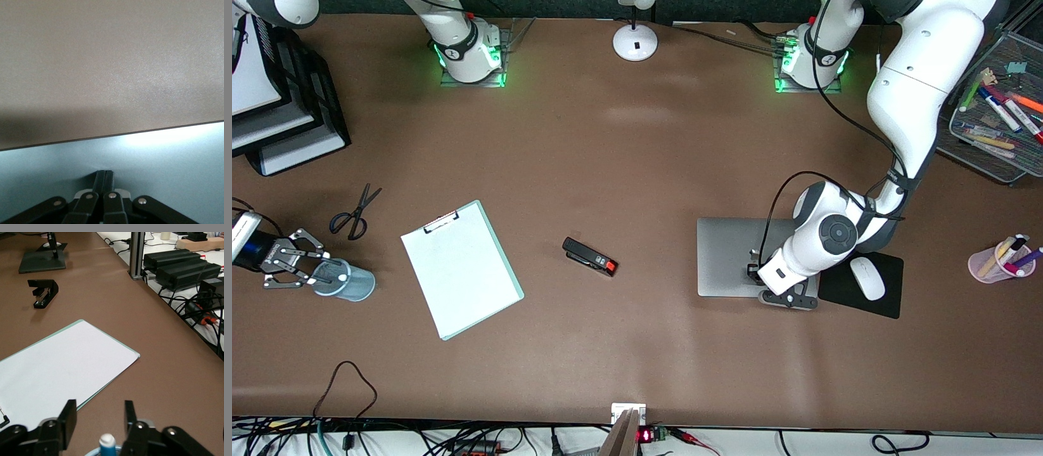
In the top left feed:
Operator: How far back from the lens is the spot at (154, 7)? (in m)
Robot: Somewhere near 0.165 metres.
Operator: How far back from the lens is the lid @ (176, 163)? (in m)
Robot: Somewhere near 0.169 metres.
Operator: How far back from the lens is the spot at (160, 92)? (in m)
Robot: Somewhere near 0.168 metres.
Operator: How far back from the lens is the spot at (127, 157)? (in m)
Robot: Somewhere near 0.164 metres.
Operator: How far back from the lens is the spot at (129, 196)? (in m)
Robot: Somewhere near 0.150 metres.
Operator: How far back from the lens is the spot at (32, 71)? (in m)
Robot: Somewhere near 0.157 metres.
